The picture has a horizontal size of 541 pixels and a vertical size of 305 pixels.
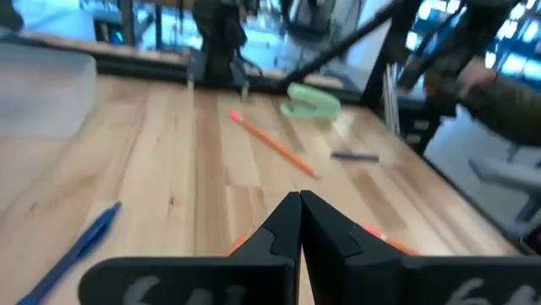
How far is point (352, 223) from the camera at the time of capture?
7.6 centimetres

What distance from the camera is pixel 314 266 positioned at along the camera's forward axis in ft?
0.27

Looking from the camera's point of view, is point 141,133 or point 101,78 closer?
point 141,133

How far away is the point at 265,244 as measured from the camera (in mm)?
64

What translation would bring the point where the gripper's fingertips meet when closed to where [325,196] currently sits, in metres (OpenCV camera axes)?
(0.056, 0.033, 0.242)

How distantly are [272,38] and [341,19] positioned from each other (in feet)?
3.48

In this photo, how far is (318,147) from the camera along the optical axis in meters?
0.45

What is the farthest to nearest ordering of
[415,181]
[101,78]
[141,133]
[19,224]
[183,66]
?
[183,66] > [101,78] > [415,181] > [141,133] > [19,224]

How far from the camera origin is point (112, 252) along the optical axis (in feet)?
0.74

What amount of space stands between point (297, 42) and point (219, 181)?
369.1 cm

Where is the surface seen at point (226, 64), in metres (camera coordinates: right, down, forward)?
(-0.094, -0.179, 0.543)

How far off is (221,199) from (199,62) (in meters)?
0.37

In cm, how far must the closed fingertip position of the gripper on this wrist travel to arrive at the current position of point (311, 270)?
2.8

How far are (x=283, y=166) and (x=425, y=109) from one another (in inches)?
20.40

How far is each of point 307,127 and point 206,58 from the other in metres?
0.24

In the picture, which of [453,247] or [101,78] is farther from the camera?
[101,78]

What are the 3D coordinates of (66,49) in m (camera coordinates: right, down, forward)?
(-0.398, -0.203, 0.520)

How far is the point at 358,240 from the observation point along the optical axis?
6.5 centimetres

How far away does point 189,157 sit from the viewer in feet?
1.17

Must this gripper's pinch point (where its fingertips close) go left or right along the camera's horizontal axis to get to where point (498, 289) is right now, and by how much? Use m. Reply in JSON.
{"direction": "right", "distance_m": 0.020}

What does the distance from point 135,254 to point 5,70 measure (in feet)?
1.15

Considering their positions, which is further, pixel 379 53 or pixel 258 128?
pixel 379 53

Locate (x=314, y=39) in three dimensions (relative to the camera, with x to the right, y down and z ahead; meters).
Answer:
(0.538, -1.529, 3.612)

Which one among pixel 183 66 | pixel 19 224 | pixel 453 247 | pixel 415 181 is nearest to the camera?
pixel 19 224

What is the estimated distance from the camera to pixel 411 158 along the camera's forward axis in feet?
1.65

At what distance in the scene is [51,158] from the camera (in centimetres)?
29.7

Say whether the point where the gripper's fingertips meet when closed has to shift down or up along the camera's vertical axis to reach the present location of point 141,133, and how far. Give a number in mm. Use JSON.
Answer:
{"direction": "up", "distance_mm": 49}
